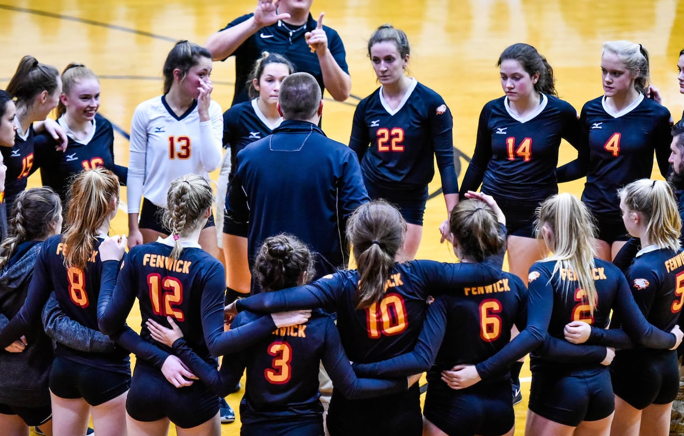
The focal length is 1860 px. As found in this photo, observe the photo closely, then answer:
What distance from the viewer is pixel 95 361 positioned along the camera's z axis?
8410mm

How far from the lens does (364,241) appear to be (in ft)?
26.2

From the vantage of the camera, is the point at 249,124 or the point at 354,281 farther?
the point at 249,124

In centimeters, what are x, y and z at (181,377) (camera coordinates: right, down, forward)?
(-69, 68, 797)

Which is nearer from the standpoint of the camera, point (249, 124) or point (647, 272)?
point (647, 272)

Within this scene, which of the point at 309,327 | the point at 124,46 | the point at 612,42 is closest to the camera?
the point at 309,327

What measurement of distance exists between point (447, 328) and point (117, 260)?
5.03ft

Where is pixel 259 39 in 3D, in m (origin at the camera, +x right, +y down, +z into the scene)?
(-0.57, -1.25, 13.00)

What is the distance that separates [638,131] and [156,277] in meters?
4.05

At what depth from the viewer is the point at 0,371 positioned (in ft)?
28.3

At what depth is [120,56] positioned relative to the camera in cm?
2582

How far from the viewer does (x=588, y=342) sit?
8.27m

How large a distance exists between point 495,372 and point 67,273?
6.51 ft

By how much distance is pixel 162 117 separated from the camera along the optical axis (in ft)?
37.3

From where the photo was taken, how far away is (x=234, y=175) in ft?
31.2

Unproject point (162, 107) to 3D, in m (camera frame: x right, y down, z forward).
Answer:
(-1.11, -0.68, 11.42)

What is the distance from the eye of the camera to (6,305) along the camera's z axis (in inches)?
347

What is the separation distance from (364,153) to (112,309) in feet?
15.3

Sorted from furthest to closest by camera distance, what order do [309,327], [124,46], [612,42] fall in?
[124,46], [612,42], [309,327]

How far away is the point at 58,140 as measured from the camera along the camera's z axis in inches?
446

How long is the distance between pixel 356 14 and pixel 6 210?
18.8 metres

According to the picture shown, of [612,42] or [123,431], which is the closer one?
[123,431]

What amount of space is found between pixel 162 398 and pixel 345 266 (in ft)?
5.12
